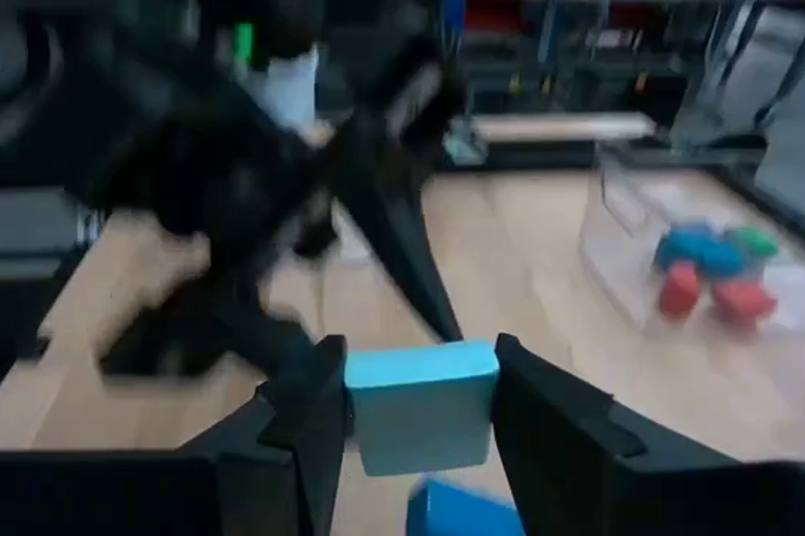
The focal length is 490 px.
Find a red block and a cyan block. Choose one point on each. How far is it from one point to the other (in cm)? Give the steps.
Red block: at (680, 285), depth: about 38.8 cm
Cyan block: at (422, 387), depth: about 8.8 cm
Offset in the image plane: about 23.7 cm
Depth offset = 38.8 - 8.8 = 30.0 cm
Distance = sqrt(offset in the image plane^2 + depth offset^2) = sqrt(23.7^2 + 30.0^2) = 38.2 cm
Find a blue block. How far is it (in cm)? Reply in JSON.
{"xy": [449, 512], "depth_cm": 25.4}
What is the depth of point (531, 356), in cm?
9.3
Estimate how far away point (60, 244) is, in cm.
47.8
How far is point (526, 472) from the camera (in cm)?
8.3
